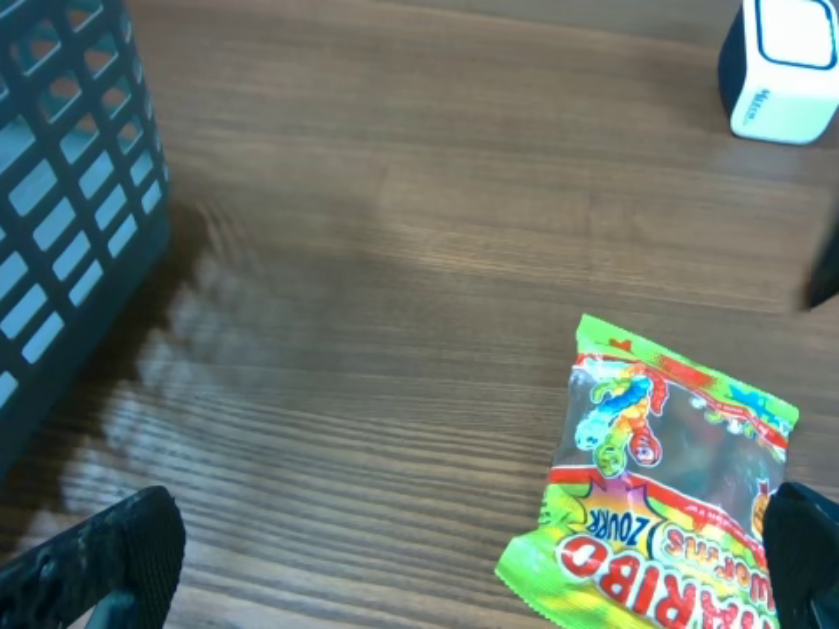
Prompt: To get my fingers lined up with the grey basket located at <21, 208>, which way and how far do I move sideways? Round it. Say it as you would aloud.
Response: Eight inches to the left.

Prompt: To get my fingers lined up with the bag located at <668, 481>, which way and how far do I move sideways? Round it. Say it as you would aloud.
Response: Four inches to the right.

Prompt: Please estimate how far the bag located at <668, 481> lies ahead of the gripper tips along its pointing axis. Round it. Say it as you would aloud.
Response: Six inches.

